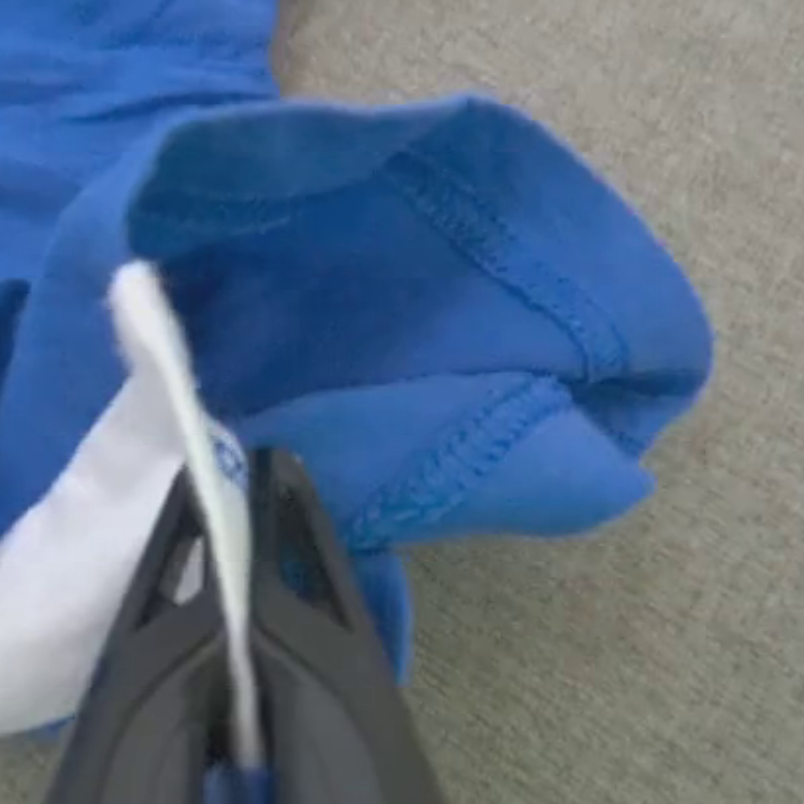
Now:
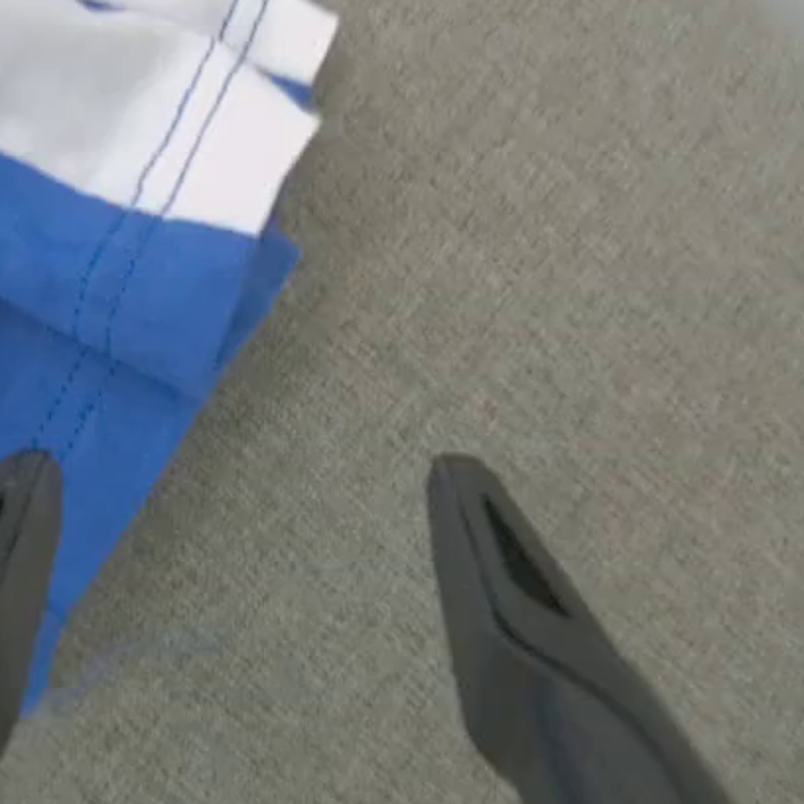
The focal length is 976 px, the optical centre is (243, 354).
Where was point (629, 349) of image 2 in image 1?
out of view
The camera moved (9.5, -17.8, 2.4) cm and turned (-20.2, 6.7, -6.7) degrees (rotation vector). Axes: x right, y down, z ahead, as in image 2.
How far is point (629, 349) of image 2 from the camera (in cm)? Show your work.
In image 1: out of view, so can't triangulate
Estimated depth ≈ 19.7 cm
